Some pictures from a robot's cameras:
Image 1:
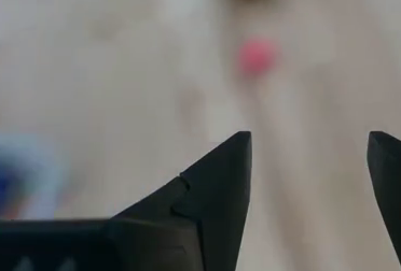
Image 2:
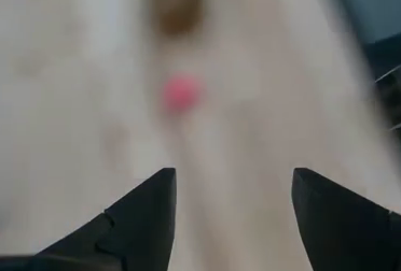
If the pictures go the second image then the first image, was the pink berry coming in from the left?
yes
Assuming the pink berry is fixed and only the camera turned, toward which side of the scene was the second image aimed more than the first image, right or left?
right
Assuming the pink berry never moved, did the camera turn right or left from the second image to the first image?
left
